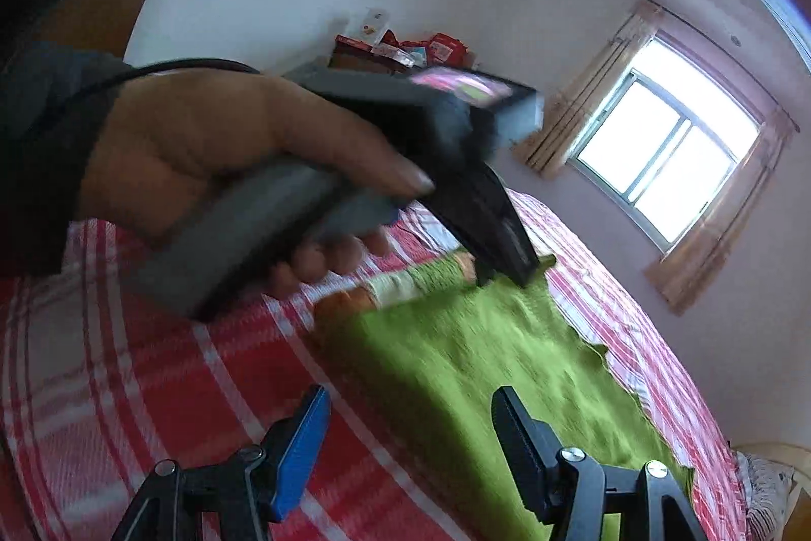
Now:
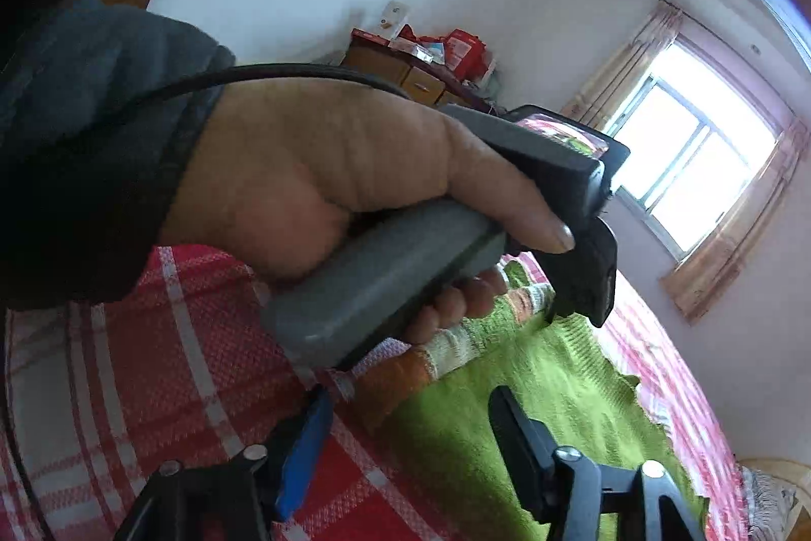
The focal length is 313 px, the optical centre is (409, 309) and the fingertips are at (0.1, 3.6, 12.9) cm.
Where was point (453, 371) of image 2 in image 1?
[397, 305]
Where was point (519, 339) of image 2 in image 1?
[466, 291]
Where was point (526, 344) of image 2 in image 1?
[475, 297]
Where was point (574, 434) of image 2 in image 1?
[524, 378]
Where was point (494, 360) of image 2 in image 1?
[439, 304]
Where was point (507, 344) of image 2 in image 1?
[453, 293]
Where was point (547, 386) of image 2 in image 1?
[497, 335]
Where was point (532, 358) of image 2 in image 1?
[482, 310]
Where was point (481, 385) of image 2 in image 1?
[426, 323]
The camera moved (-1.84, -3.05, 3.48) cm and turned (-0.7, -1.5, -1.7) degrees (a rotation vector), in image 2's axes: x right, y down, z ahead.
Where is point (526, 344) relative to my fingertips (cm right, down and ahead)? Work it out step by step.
Match in image 1: (475, 297)
Lens distortion: small
Without the rotation = (475, 297) rotated by (0.7, 1.5, 1.7) degrees = (484, 295)
Shift in y = 295 - 344 = -49 px
Pixels from centre = 295 - 309 = -14 px
Depth = (focal length * move down - pixels from centre * move ahead) / shift = (313 * (-3.05) - (-14) * 3.48) / (-49) = (-954.65 - (-48.72)) / (-49) = -905.93 / (-49) = 18.5 cm
Right of the camera ≈ 7.3 cm
Down from the camera ≈ 2.2 cm
From the fingertips = (right, down, depth) - fingertips = (7.3, 2.2, 18.5) - (0.1, 3.6, 12.9) = (7.2, -1.4, 5.6) cm
Would the fingertips close on that exact spot? no
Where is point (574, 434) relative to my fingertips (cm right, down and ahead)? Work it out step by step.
Match in image 1: (524, 378)
Lens distortion: too large to triangulate
Estimated depth ≈ 16.3 cm
Right of the camera ≈ 10.2 cm
Down from the camera ≈ 7.7 cm
From the fingertips = (right, down, depth) - fingertips = (10.2, 7.7, 16.3) - (0.1, 3.6, 12.9) = (10.1, 4.1, 3.4) cm
Would the fingertips close on that exact spot? no
